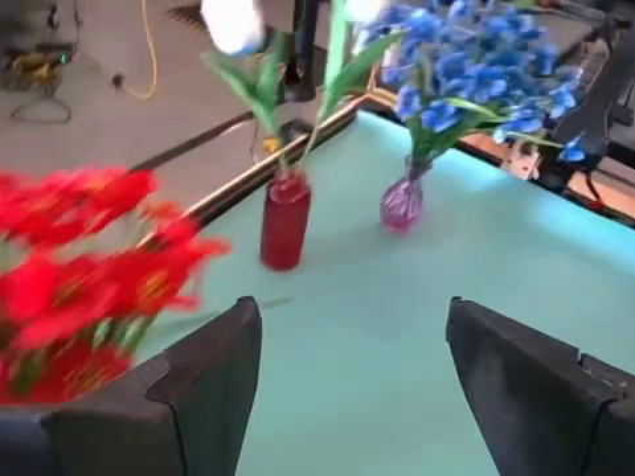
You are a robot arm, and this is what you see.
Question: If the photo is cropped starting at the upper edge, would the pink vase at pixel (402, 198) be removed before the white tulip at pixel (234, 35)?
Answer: no

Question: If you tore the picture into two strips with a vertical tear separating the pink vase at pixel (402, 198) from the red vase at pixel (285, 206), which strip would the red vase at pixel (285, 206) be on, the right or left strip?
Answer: left

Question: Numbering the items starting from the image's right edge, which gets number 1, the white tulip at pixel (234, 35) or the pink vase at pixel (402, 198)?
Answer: the pink vase

